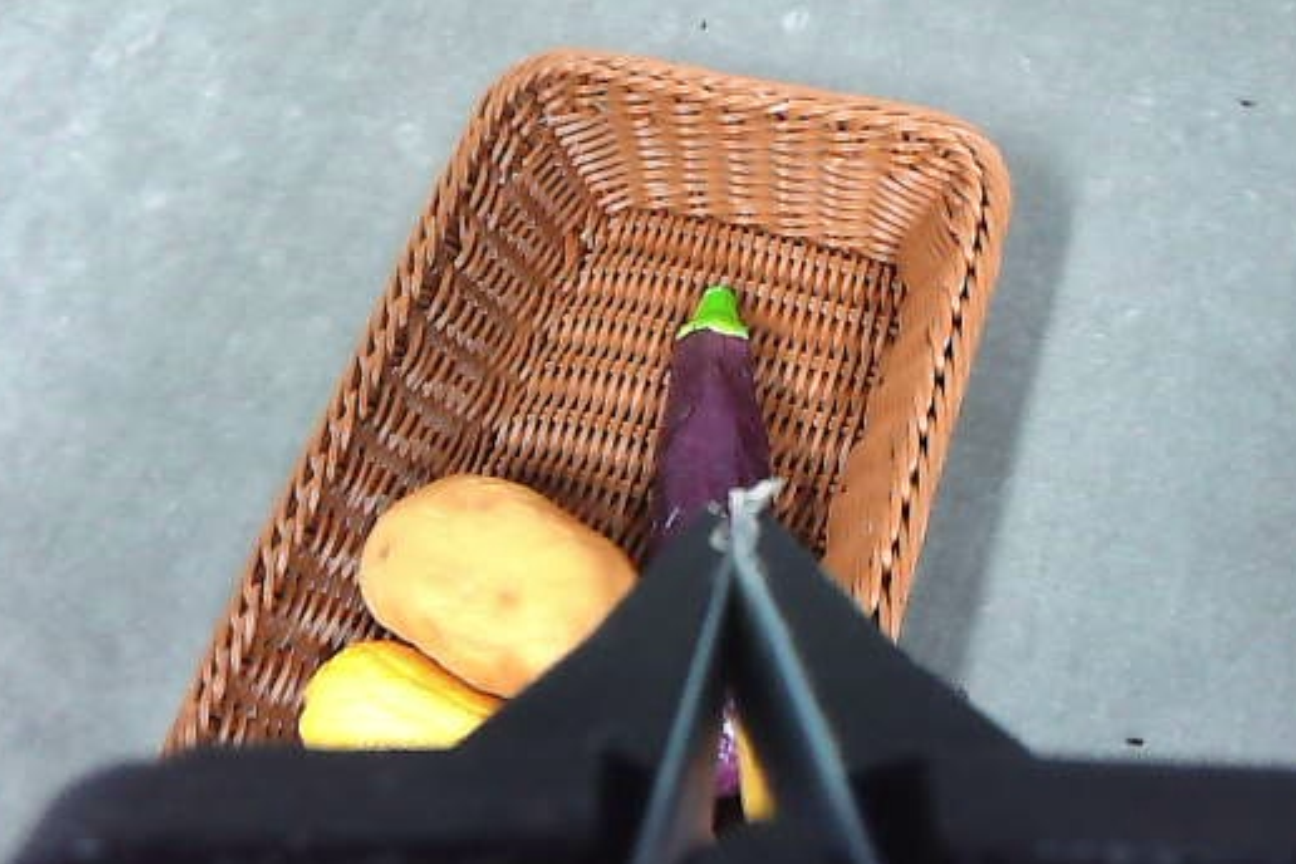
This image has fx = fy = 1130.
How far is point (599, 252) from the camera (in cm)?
44.0
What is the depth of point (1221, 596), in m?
0.367
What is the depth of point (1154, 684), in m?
0.358
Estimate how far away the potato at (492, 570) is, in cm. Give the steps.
Real size ~ 5.5 cm
Opposite edges: (433, 660), (540, 499)
Size in the image = sqrt((540 - 433)**2 + (660 - 499)**2) = 193 px
Distance from the camera = focal length * real size / size in the image = 1130 * 5.5 / 193 = 32.2 cm
